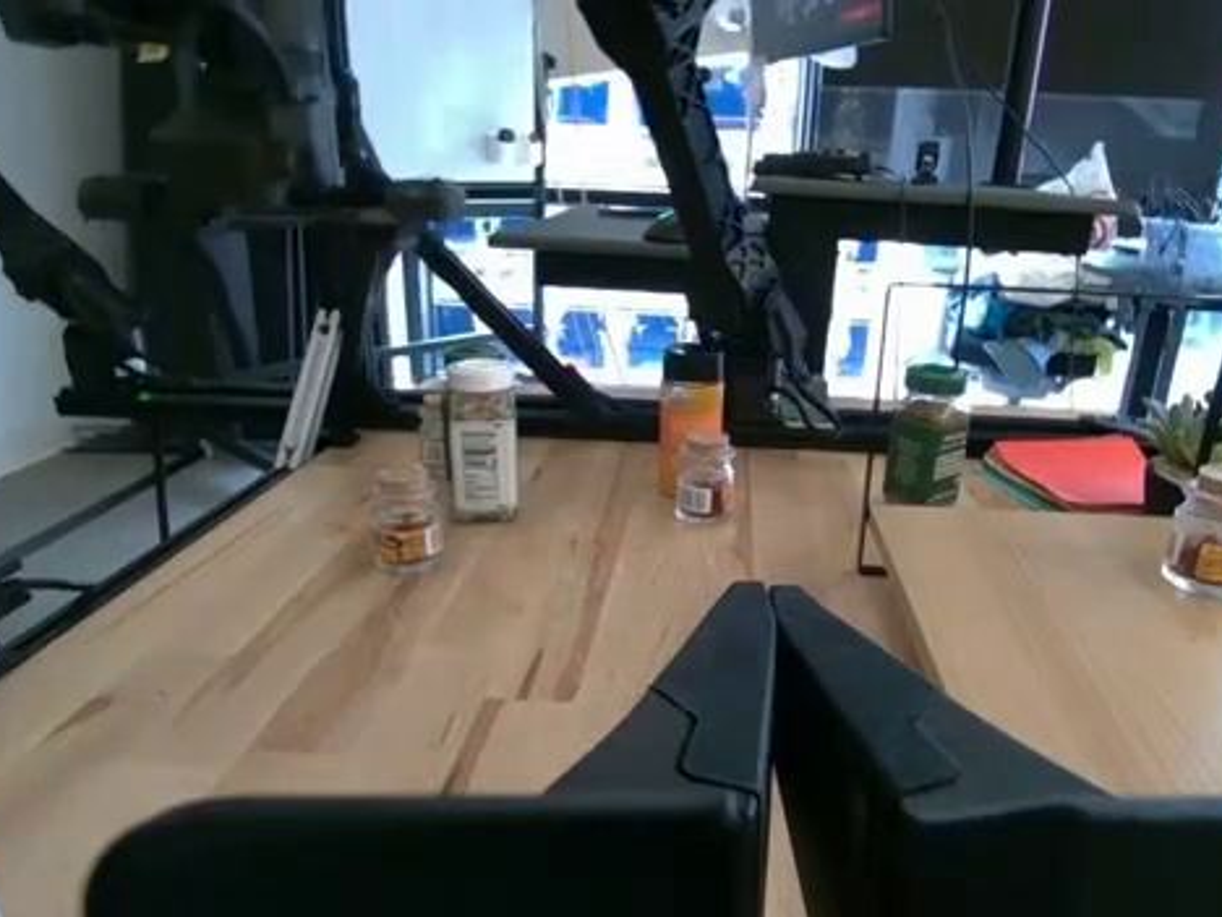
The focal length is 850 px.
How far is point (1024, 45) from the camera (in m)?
1.376
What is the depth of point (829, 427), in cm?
77.7
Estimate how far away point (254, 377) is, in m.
0.800
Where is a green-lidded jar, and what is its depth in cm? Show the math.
Location: (930, 419)
Endpoints: (890, 428), (968, 438)
Apparent span = √((968 - 890)² + (438 - 428)²) = 79 px
Physical span ≈ 5.5 cm
Distance = focal length × physical span / apparent span = 850 × 5.5 / 79 = 59.2 cm
